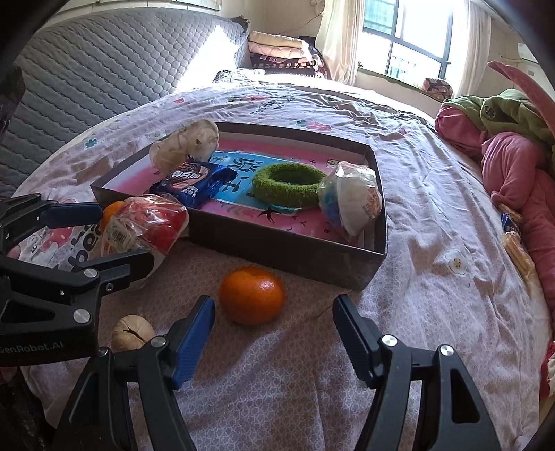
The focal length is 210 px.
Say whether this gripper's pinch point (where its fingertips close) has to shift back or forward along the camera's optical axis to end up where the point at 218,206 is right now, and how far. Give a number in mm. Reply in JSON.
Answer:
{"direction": "forward", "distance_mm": 63}

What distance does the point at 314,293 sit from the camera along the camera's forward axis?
0.140 m

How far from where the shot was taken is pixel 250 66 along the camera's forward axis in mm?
1365

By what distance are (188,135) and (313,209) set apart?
15.9 cm

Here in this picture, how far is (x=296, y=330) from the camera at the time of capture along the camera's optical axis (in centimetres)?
12.2

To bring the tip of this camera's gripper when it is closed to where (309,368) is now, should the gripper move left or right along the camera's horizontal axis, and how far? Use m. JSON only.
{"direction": "right", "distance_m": 0.018}

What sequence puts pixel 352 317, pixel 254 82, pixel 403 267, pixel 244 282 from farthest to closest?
1. pixel 254 82
2. pixel 403 267
3. pixel 244 282
4. pixel 352 317

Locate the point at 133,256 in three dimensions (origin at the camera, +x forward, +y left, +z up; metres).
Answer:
(0.102, 0.080, -0.008)

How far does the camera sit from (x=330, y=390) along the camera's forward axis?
0.095 m

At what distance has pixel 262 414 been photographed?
88 mm

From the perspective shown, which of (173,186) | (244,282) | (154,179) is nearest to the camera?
(244,282)

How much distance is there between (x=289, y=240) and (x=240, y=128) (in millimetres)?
268

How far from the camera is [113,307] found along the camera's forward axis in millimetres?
124

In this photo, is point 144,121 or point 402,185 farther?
point 144,121

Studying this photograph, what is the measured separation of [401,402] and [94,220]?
0.221m

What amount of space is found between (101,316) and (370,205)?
219 millimetres

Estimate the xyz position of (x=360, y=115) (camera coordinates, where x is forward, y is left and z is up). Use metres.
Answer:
(0.500, -0.244, 0.366)

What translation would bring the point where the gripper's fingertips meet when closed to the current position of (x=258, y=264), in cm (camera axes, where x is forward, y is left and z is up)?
(2.6, 1.3, 2.1)

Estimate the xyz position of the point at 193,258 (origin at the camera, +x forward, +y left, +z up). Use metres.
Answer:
(0.155, 0.062, -0.012)

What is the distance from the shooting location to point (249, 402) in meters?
0.093

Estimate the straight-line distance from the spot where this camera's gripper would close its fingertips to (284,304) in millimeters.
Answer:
5

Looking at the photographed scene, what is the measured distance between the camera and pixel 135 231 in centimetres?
11.1

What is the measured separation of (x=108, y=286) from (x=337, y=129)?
467 mm

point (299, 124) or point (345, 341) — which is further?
point (299, 124)

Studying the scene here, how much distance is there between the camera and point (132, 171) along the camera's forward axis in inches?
9.19
